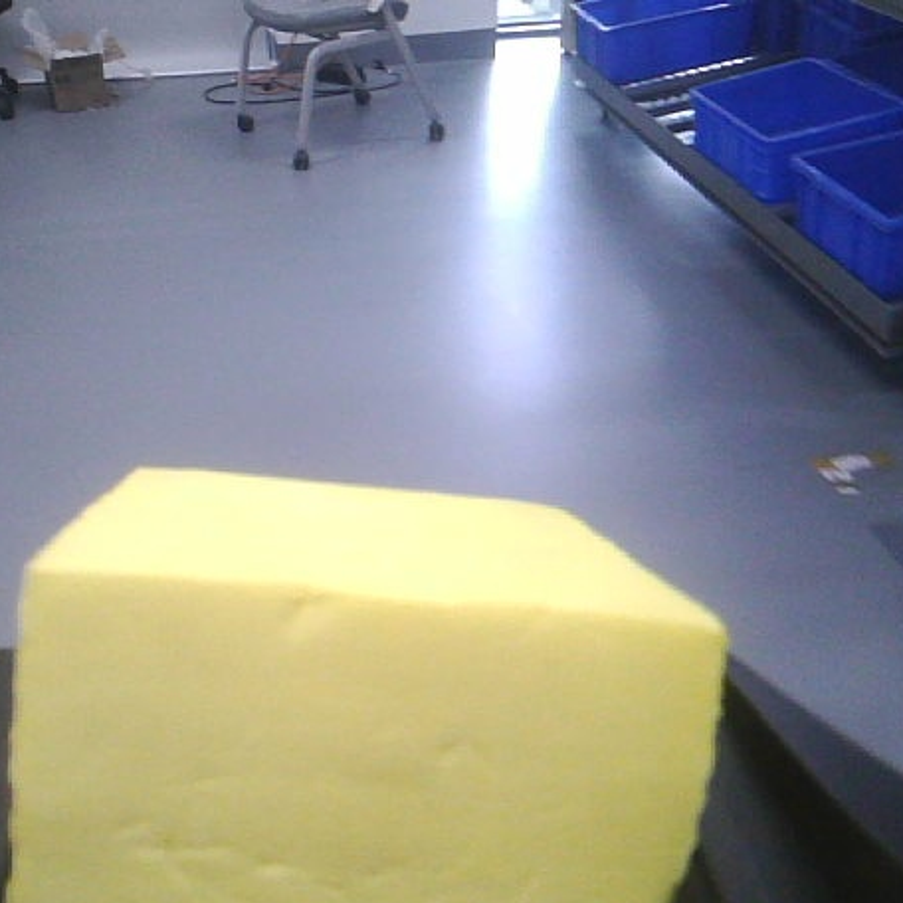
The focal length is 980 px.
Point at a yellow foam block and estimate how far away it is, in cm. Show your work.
Pixel: (361, 676)
Edge pixels: (14, 706), (716, 731)
Apparent size = √((716 - 14)² + (731 - 706)²) = 702 px
Actual size ≈ 5.8 cm
Distance from the camera = focal length × actual size / apparent size = 980 × 5.8 / 702 = 8.1 cm
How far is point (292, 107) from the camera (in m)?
3.577
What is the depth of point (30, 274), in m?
2.565
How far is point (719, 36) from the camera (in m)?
2.852
